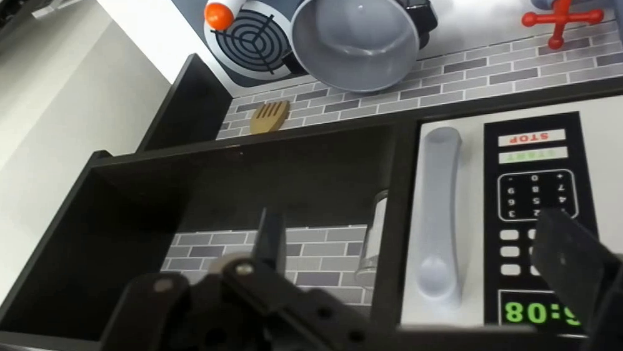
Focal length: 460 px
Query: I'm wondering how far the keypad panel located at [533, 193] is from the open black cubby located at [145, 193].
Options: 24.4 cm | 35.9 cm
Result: 35.9 cm
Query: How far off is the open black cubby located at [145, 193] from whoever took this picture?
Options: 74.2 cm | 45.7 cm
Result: 45.7 cm
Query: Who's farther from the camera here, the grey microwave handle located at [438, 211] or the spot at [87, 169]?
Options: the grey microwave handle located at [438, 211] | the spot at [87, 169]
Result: the spot at [87, 169]
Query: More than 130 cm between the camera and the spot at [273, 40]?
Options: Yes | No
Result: No
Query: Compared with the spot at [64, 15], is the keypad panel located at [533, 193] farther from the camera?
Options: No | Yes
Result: No
